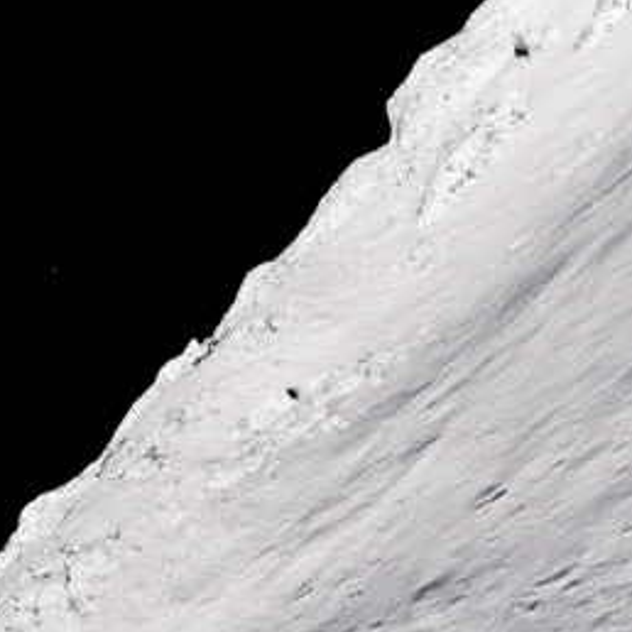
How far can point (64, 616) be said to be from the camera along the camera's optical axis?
32.9m

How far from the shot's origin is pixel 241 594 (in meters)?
25.4

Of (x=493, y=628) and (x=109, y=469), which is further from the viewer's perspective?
(x=109, y=469)

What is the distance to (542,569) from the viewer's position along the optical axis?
13.6 m

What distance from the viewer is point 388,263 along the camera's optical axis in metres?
48.8

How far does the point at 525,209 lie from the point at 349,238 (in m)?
18.0

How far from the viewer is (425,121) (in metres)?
68.0

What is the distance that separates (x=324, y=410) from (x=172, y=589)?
412 inches

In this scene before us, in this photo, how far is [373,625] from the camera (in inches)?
638

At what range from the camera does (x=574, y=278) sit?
27.4 metres

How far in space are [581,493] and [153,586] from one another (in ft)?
68.2

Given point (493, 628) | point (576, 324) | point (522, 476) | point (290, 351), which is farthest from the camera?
point (290, 351)

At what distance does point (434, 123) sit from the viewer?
219ft

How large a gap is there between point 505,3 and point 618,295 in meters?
56.5

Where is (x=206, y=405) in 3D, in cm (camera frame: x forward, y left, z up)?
(4647, 677, -543)

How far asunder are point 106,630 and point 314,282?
29.9 m

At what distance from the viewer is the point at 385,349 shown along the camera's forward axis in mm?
37595

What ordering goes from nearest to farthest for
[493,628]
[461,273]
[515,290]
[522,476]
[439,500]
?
1. [493,628]
2. [522,476]
3. [439,500]
4. [515,290]
5. [461,273]

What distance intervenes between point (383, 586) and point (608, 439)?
5.56 meters

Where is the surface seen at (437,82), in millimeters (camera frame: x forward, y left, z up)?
(70748, -9365, 19487)

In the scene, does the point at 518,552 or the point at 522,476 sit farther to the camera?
the point at 522,476

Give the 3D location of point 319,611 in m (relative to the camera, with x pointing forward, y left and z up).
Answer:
(19.23, 0.02, -7.28)

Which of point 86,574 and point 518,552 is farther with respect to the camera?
point 86,574
